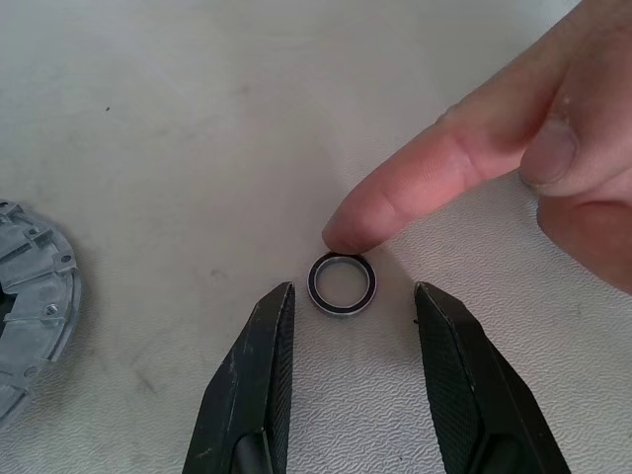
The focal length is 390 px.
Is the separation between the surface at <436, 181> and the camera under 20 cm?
Yes.

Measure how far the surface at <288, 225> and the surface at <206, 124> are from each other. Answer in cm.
It comes to 5.4 cm.

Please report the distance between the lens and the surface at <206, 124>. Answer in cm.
I'd say 14.4 cm.

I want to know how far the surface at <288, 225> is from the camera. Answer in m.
Its depth is about 0.122 m.

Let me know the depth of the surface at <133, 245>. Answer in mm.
It's 119 mm away.

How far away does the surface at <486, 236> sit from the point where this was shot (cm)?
The depth is 11.9 cm.

